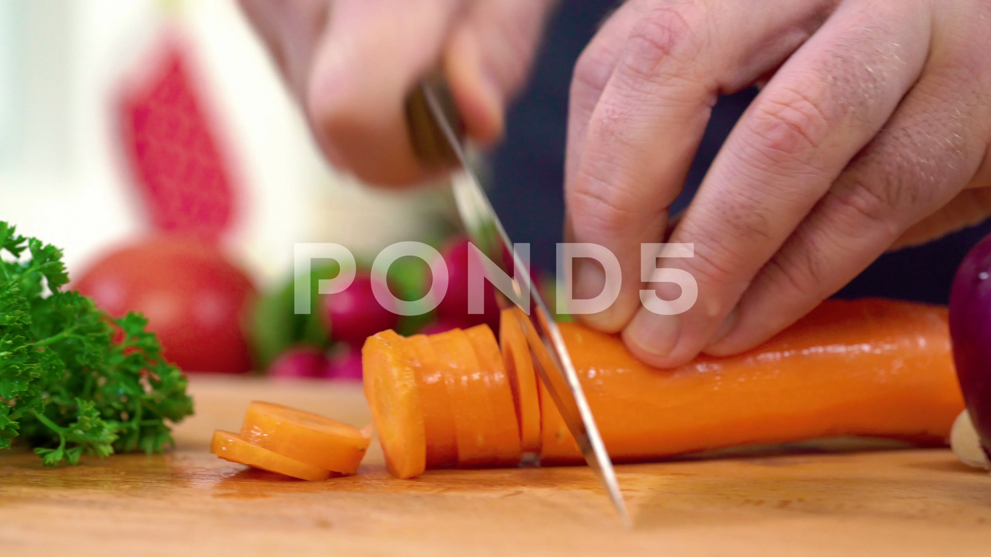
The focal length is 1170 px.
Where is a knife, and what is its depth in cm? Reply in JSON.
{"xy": [496, 245], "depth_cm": 28.7}
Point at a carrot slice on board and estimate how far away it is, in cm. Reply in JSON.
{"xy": [521, 377], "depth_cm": 28.9}
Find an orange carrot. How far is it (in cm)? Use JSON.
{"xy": [773, 386], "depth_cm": 30.6}
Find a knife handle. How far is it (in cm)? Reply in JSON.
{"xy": [429, 125], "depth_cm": 34.8}
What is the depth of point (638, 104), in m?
0.274
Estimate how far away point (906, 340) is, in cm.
31.7
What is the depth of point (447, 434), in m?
0.285
